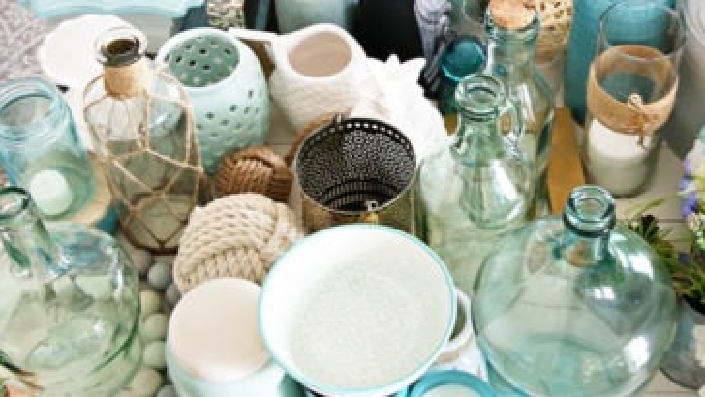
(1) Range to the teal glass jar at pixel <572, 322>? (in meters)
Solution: 1.55 meters
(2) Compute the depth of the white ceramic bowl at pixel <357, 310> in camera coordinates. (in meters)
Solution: 1.53 meters
